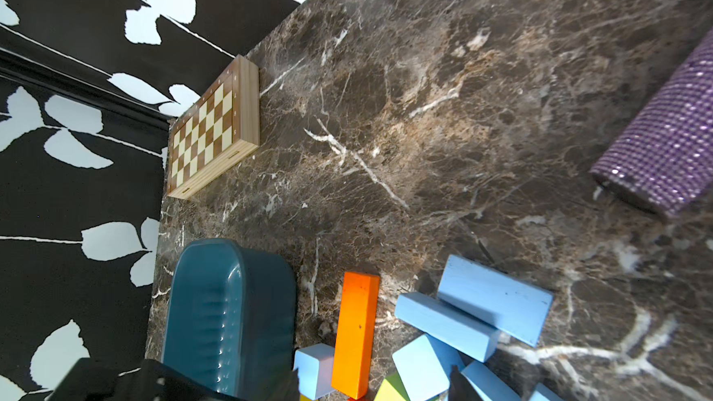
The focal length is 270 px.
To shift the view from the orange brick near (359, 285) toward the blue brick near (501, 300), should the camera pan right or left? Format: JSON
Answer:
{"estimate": "right"}
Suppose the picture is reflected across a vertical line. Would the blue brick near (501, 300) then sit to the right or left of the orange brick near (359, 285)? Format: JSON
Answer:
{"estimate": "left"}
